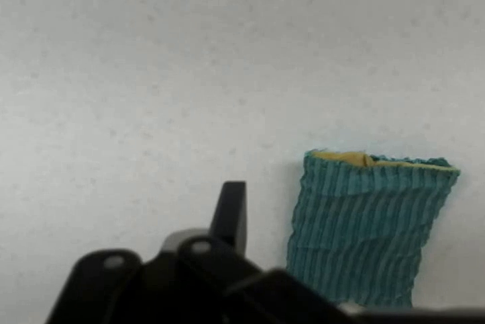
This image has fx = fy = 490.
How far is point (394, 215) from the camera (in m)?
0.268
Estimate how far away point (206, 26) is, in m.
0.259
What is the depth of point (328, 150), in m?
0.279
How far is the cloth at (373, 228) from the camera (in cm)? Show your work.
Physical size ≈ 7.8 cm
Edges: (292, 217), (429, 236)
Size in pixels = sqrt((429 - 292)^2 + (236 - 217)^2) = 138 px
Distance = focal length * physical size / size in pixels = 490 * 7.8 / 138 = 27.7 cm
